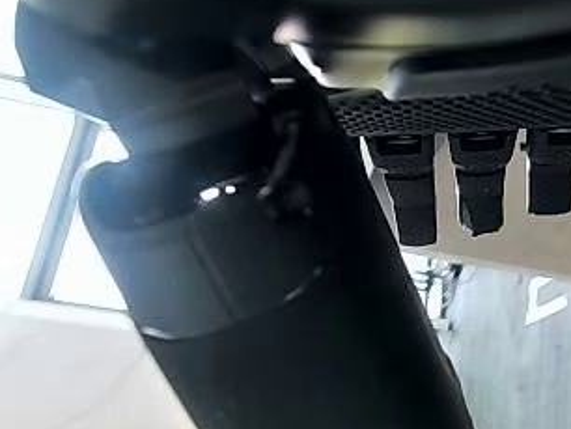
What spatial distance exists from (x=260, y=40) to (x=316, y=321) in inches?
1.20

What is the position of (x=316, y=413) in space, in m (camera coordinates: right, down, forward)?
(0.004, 0.024, 0.067)

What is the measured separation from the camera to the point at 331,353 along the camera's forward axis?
0.065 m

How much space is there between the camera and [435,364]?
0.072 meters

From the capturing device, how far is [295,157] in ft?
0.213

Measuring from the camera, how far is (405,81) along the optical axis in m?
0.063

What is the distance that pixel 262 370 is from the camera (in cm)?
6.7

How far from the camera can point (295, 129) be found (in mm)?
65

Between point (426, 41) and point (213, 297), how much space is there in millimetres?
36

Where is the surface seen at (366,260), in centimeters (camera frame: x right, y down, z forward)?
(1.0, 0.5, 6.7)

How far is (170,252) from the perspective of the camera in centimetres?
6.5

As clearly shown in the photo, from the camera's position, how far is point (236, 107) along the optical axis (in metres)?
0.064

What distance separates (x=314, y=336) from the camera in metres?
0.065

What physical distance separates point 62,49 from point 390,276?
42mm

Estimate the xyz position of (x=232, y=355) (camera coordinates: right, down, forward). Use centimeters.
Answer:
(-0.6, 1.7, 6.7)

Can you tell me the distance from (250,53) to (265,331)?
3.0 cm
